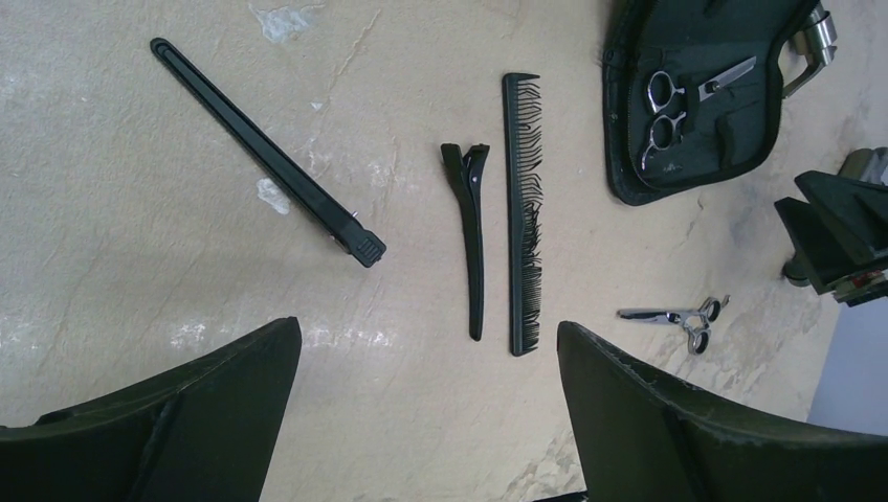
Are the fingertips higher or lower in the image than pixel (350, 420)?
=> higher
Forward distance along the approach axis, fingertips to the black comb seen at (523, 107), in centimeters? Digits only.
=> 15.3
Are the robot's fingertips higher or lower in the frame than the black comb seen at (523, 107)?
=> lower
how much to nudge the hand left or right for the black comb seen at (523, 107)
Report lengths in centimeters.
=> right 5.0
